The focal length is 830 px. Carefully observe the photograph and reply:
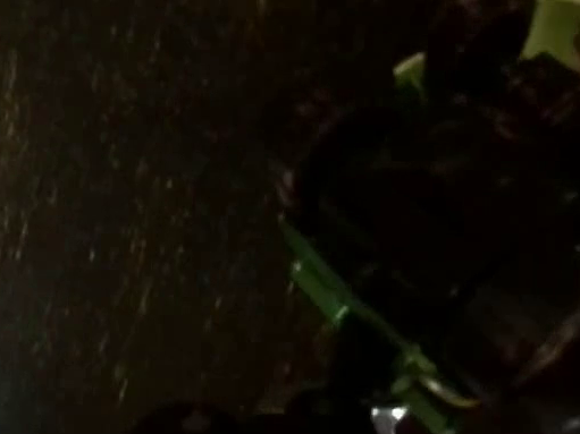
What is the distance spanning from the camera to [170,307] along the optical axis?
238 millimetres

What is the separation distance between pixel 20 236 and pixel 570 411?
0.148 metres

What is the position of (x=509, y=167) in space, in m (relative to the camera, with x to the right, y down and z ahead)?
(0.033, -0.007, 0.126)

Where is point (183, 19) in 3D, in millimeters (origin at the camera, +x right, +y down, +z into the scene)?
(-25, -46, 197)

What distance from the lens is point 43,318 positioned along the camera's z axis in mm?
240

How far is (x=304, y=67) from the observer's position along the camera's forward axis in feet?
0.669

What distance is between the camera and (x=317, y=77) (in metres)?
0.205

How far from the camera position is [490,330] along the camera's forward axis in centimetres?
11.6

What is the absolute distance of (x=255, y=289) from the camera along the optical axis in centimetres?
23.6

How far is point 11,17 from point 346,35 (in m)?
0.077

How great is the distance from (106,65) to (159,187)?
0.035m

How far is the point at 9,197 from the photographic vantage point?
21.9 cm

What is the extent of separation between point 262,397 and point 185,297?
4.4 cm

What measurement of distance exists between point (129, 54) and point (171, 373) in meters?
0.100

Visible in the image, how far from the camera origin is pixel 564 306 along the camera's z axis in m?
0.117

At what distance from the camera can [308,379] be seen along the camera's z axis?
25.2 cm

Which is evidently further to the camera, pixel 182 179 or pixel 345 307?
pixel 182 179

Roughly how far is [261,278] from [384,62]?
0.228 ft

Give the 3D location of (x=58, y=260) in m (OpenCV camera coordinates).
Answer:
(-0.063, 0.012, 0.229)

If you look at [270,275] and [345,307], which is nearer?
[345,307]
